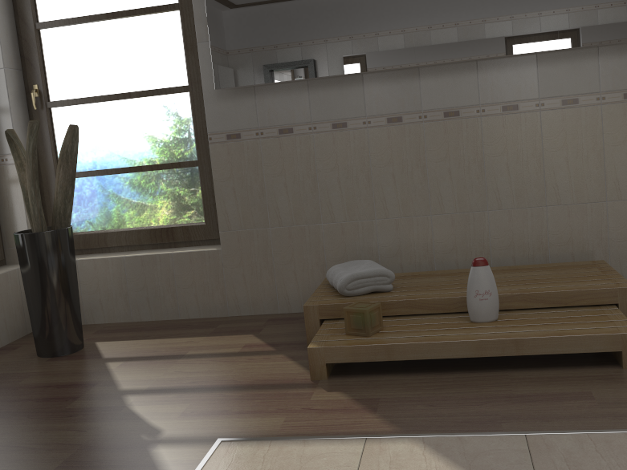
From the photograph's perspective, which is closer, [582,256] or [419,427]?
[419,427]

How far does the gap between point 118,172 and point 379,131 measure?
5.36 feet

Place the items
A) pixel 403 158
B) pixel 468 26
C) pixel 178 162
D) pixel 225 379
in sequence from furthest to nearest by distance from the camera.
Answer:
pixel 178 162, pixel 403 158, pixel 468 26, pixel 225 379

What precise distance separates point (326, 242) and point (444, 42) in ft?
4.10

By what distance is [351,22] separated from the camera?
3713mm

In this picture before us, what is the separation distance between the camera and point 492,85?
3709 millimetres

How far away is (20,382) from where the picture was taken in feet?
10.9

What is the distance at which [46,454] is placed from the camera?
246 cm

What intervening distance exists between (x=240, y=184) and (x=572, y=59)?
190 centimetres

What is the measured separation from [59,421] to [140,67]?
2.27 metres

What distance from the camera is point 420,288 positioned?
341cm

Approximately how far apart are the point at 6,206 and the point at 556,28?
3298 millimetres

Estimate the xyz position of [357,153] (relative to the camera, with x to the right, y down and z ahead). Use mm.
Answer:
(242, -447, 3893)

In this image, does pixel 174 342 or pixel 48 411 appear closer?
pixel 48 411

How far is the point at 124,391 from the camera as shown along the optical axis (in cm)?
303

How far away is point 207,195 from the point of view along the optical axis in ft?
14.0

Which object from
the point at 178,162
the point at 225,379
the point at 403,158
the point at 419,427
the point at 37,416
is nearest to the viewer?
the point at 419,427

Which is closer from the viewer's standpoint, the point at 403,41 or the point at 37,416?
the point at 37,416

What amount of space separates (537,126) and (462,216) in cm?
61

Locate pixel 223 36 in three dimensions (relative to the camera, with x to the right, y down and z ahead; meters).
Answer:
(-0.49, -1.08, 3.85)

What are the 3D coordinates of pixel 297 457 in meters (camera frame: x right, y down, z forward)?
(-0.05, 0.69, 2.23)

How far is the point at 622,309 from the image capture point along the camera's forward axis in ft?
9.98

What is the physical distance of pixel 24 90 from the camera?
4.39m
